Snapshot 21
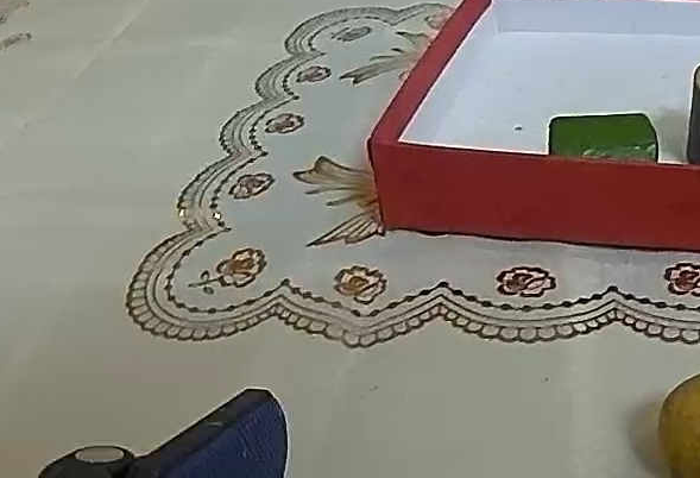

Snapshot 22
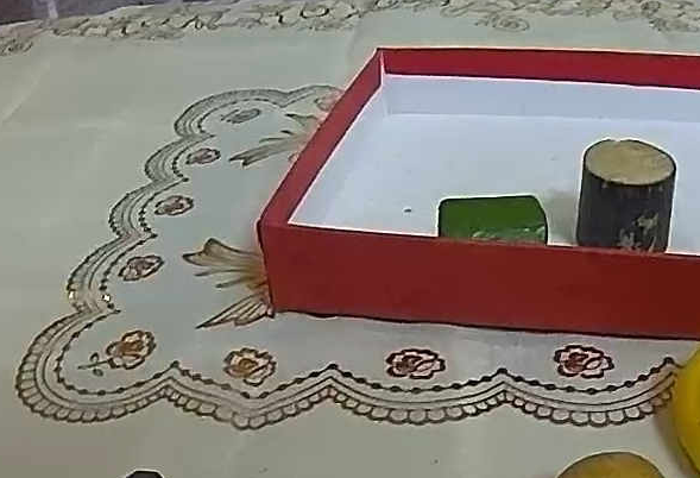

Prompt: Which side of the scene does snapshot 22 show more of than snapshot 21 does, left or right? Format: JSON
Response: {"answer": "right"}

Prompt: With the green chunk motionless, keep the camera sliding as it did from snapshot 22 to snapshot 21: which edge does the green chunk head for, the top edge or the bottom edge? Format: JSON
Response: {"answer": "the top edge"}

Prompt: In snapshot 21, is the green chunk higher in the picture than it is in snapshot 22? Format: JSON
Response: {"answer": "yes"}

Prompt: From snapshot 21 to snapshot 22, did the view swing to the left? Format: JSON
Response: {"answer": "no"}

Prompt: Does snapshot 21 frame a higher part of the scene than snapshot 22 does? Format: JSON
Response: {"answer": "no"}

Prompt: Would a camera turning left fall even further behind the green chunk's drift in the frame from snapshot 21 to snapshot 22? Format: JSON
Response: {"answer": "no"}

